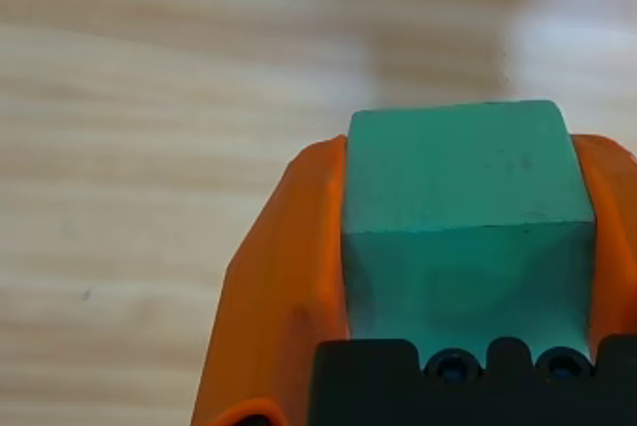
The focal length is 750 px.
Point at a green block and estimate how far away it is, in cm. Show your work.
Location: (465, 203)
Edges: (343, 239), (594, 226)
Span in pixels = √((594 − 343)² + (239 − 226)²) = 251 px
True span ≈ 3.9 cm
Distance = focal length × true span ÷ span in pixels = 750 × 3.9 ÷ 251 = 11.7 cm
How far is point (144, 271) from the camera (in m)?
0.211
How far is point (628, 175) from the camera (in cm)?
12.1
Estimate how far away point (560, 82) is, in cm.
18.2
